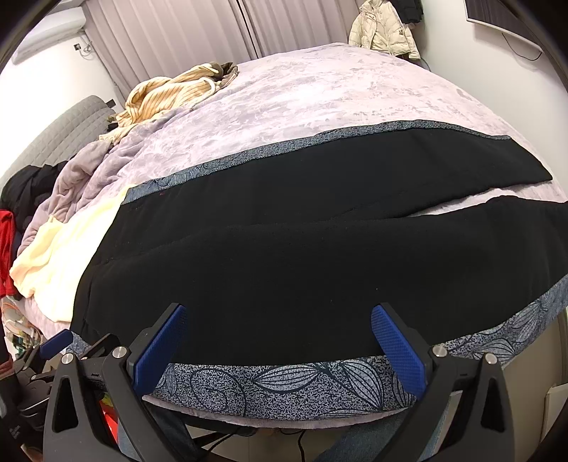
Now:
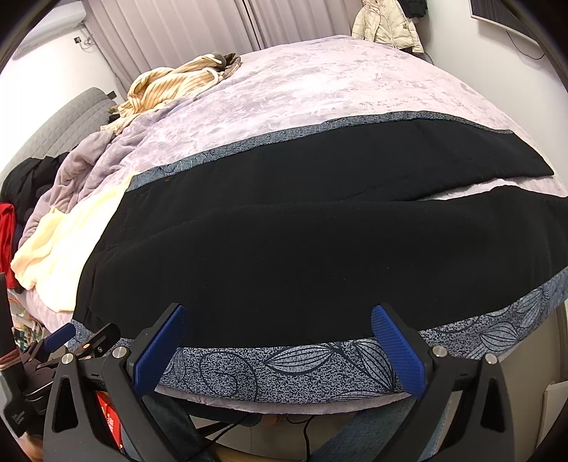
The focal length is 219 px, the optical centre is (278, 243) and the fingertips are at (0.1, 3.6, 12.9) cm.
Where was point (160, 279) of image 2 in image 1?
[153, 295]
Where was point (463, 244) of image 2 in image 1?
[457, 261]
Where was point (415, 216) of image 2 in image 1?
[410, 234]
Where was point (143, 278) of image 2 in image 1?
[137, 293]
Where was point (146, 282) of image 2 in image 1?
[140, 298]
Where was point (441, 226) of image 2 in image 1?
[435, 244]
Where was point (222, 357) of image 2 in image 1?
[212, 374]
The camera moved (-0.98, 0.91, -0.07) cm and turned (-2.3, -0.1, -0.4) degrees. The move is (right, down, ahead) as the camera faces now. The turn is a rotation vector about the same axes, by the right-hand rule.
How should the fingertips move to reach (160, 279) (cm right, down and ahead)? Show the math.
In image 1: (153, 295)
Lens distortion: too large to triangulate
Estimated depth ≈ 18.6 cm
Right of the camera ≈ -11.3 cm
Down from the camera ≈ 3.5 cm
Offset = (right, down, depth) - fingertips = (-11.3, 3.5, 18.6) - (0.1, 3.6, 12.9) = (-11.4, -0.1, 5.7) cm
Between the fingers? no
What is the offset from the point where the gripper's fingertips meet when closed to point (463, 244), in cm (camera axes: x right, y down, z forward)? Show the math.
In image 1: (457, 261)
Lens distortion: too large to triangulate
Estimated depth ≈ 12.8 cm
Right of the camera ≈ 14.7 cm
Down from the camera ≈ 0.1 cm
Offset = (right, down, depth) - fingertips = (14.7, 0.1, 12.8) - (0.1, 3.6, 12.9) = (14.6, -3.5, -0.1) cm
Between the fingers? no
